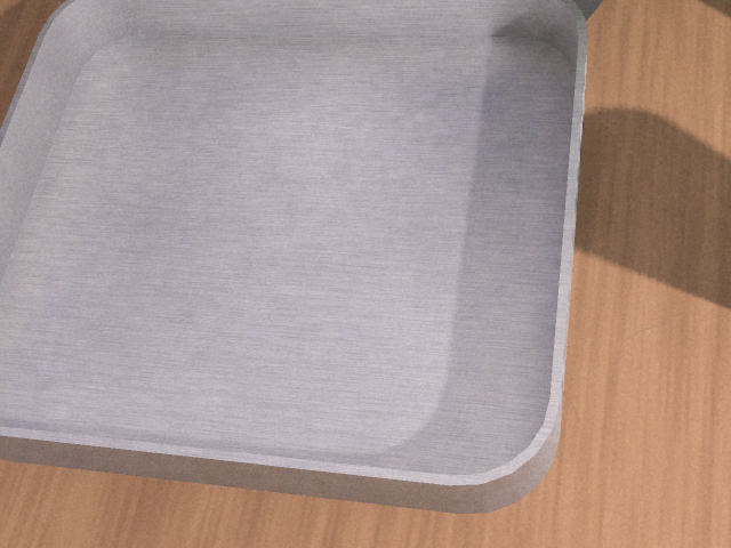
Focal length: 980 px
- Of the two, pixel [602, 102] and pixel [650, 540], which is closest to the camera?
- Pixel [650, 540].
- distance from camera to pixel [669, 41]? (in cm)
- 50.9 cm.
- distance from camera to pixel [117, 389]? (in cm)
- 46.4 cm.
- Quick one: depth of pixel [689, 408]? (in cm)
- 41.6 cm.
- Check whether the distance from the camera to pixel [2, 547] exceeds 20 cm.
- Yes.
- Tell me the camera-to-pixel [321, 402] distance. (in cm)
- 44.3 cm.
